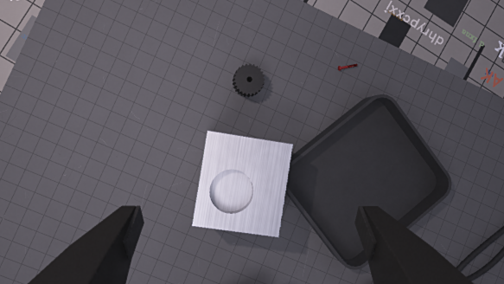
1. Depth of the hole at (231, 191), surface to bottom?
0.8 cm
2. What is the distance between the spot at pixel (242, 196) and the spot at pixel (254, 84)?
11.4 cm
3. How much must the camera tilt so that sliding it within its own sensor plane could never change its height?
8 deg
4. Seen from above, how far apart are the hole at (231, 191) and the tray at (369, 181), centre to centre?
14.7 cm
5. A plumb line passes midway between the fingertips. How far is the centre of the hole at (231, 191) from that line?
1.2 cm
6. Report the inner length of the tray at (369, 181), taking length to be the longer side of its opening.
14.3 cm
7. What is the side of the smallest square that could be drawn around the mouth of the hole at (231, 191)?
3.8 cm
